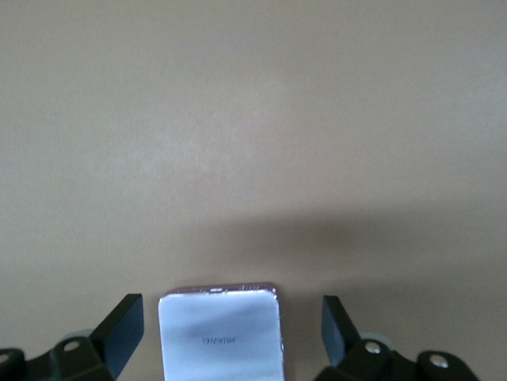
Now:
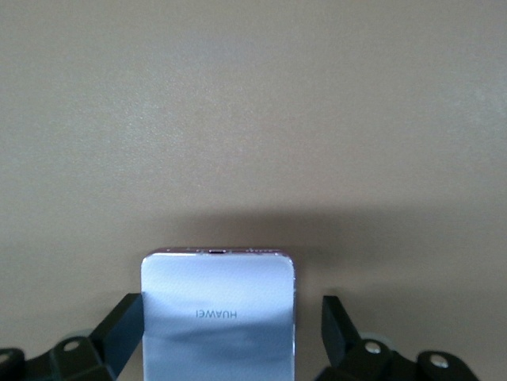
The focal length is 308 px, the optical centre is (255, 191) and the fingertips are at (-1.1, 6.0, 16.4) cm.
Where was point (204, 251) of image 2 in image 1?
[206, 290]
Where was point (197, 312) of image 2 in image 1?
[204, 339]
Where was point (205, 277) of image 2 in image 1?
[208, 312]
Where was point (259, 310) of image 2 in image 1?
[252, 336]
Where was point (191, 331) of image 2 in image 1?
[200, 354]
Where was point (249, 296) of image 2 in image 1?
[243, 326]
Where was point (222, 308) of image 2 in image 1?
[223, 336]
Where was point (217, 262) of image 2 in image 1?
[216, 300]
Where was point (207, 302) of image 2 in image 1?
[211, 331]
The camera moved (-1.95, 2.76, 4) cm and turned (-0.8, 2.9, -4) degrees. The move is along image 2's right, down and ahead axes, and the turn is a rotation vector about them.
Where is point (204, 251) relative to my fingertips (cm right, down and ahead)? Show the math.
In image 1: (206, 290)
Lens distortion: small
Without the rotation = (206, 290) rotated by (0.8, -2.9, 4) degrees = (183, 282)
Parallax in y = 282 - 251 = 31 px
Pixels from centre = 282 - 191 = 91 px
Depth = (focal length × move down - pixels from centre × move ahead) / parallax = (308 × 2.76 - 91 × 4) / 31 = (850.08 - 364) / 31 = 486.08 / 31 = 15.7 cm
Right of the camera = (x - centre x) × depth / focal length = (204 - 255) × 15.7 / 308 = -2.6 cm
Down from the camera = (y - centre y) × depth / focal length = (251 - 191) × 15.7 / 308 = 3.1 cm
Offset = (right, down, depth) - fingertips = (-2.6, 3.1, 15.7) - (-1.1, 6.0, 16.4) = (-1.5, -2.9, -0.7) cm
If I closed now, would that point be between the fingertips? no
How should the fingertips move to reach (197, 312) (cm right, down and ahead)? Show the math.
In image 1: (204, 339)
Lens distortion: small
Without the rotation = (204, 339) rotated by (0.8, -2.9, 4) degrees = (178, 331)
Parallax in x = 178 - 197 = -19 px
Pixels from centre = 178 - 255 = -77 px
Depth = (focal length × move right - pixels from centre × move ahead) / parallax = (308 × (-1.95) - (-77) × 4) / (-19) = (-600.6 - (-308)) / (-19) = -292.6 / (-19) = 15.4 cm
Right of the camera = (x - centre x) × depth / focal length = (197 - 255) × 15.4 / 308 = -2.9 cm
Down from the camera = (y - centre y) × depth / focal length = (312 - 191) × 15.4 / 308 = 6.1 cm
Offset = (right, down, depth) - fingertips = (-2.9, 6.1, 15.4) - (-1.1, 6.0, 16.4) = (-1.8, 0.1, -1.0) cm
If I closed now, would that point be between the fingertips? yes
